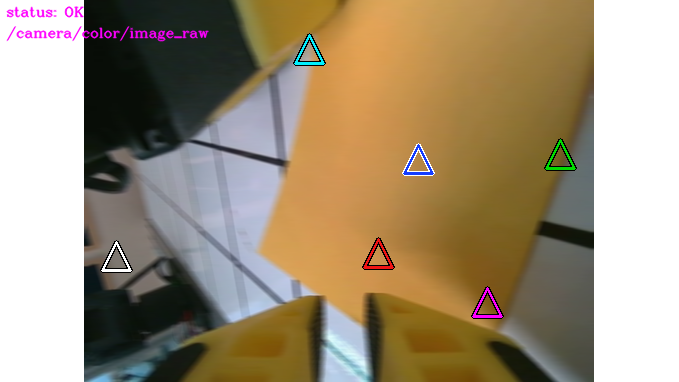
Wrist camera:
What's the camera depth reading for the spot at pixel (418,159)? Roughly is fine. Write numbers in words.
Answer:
ninety-nine millimetres
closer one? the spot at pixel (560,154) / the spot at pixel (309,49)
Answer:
the spot at pixel (560,154)
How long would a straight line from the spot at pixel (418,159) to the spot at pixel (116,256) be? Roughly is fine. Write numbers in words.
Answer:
seven hundred ninety-eight millimetres
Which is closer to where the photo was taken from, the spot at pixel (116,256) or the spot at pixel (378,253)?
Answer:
the spot at pixel (378,253)
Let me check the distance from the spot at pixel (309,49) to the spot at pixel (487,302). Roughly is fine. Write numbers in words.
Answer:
one hundred thirteen millimetres
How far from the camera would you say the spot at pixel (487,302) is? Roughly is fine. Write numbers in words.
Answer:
ninety-two millimetres
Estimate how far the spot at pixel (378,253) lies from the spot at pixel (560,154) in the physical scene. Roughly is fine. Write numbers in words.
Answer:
seventy-two millimetres
